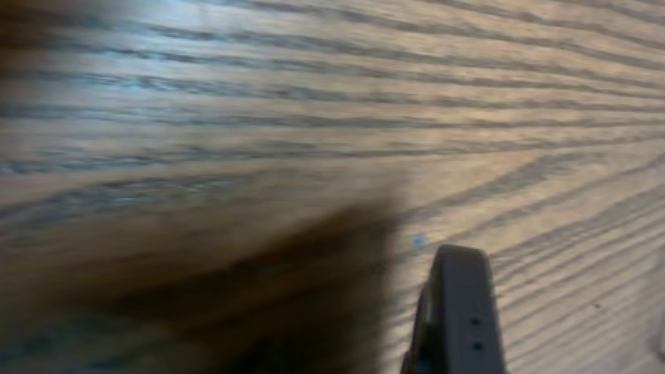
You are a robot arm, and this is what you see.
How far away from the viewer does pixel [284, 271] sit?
About 8.9 cm
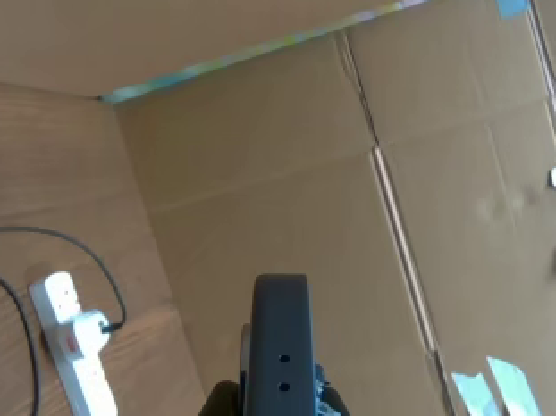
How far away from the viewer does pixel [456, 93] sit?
About 97.4 cm
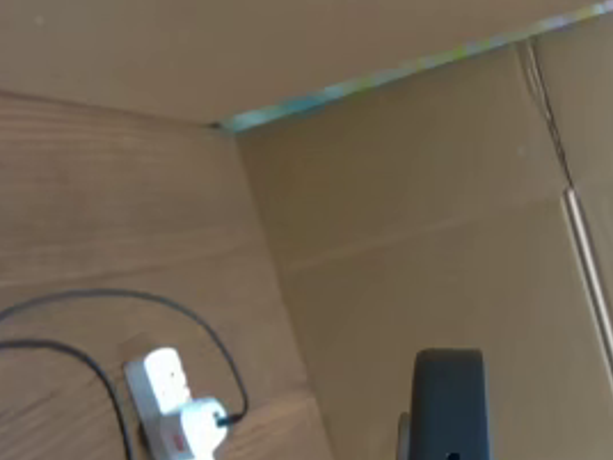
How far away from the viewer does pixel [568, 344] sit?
About 97.2 cm
